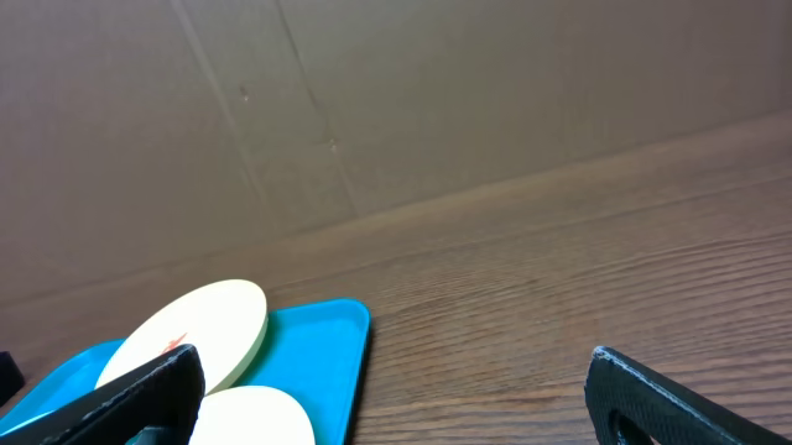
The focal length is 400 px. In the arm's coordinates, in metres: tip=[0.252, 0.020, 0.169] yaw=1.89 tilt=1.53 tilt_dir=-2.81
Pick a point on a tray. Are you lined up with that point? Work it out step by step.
Tray: pixel (306, 364)
Where the gripper would land, going straight down: below the picture
Gap right in the picture: about -0.144 m
Gap up in the picture: about 0.207 m
Picture right, in the arm's axes = (cos(yaw), sin(yaw)) = (cos(1.89), sin(1.89)) = (-0.314, 0.949)
Picture up, in the arm's axes = (-sin(yaw), cos(yaw)) = (-0.949, -0.314)
Move = gap right * picture right + gap up * picture up = -0.144 * (-0.314, 0.949) + 0.207 * (-0.949, -0.314) = (-0.151, -0.202) m
Target = tip + move = (0.252, 0.020) + (-0.151, -0.202) = (0.101, -0.182) m
Length of the move = sqrt((-0.151)^2 + (-0.202)^2) = 0.252 m
Lined up (within 0.02 m)? 0.252 >= 0.02, so no
